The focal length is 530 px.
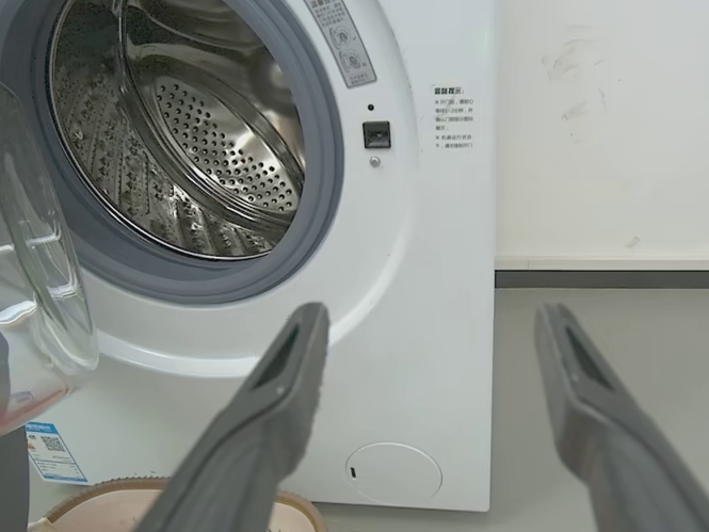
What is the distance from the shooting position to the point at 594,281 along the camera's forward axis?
1.07 meters

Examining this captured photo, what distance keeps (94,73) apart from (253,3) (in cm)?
48.7

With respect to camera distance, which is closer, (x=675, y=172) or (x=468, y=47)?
(x=468, y=47)

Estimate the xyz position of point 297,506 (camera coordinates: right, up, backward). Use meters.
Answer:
(-0.057, -0.240, -0.528)

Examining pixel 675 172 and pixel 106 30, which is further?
pixel 675 172

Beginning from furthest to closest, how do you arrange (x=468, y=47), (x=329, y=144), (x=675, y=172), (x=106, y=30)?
(x=675, y=172) → (x=106, y=30) → (x=329, y=144) → (x=468, y=47)

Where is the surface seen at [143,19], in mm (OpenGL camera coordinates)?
(-313, 367, -842)

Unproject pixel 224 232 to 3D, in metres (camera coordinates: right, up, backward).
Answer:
(-0.204, 0.052, -0.870)

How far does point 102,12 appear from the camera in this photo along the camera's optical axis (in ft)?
2.56

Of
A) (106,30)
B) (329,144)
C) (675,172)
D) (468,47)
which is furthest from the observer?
(675,172)

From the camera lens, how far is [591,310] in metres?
1.01

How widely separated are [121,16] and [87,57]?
0.10 meters

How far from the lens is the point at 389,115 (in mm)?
436

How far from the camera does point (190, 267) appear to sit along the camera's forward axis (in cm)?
58.4

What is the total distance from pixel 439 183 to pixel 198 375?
34.4cm

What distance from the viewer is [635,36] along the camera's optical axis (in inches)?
33.83

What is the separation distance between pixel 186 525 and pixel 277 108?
0.83m

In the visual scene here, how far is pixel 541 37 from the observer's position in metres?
0.90

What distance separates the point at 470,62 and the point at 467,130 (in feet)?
0.16

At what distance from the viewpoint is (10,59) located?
506 millimetres

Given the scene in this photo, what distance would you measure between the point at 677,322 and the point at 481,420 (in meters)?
0.62

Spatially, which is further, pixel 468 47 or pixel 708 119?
pixel 708 119

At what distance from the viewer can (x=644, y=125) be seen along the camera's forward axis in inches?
36.04
